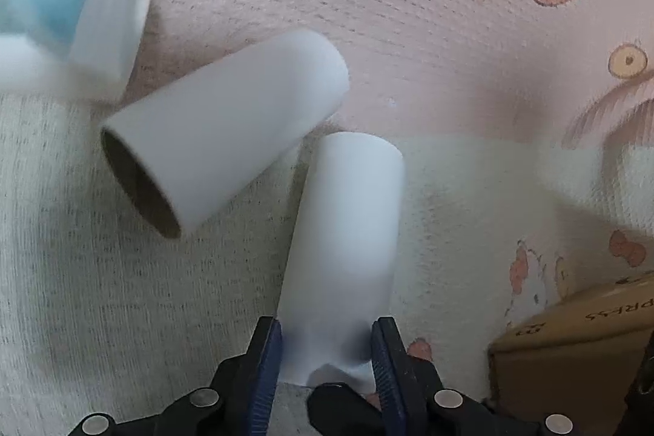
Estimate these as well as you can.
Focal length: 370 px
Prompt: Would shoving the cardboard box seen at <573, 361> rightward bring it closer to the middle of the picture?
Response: no

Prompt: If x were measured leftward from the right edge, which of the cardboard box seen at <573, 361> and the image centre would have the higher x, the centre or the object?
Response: the centre

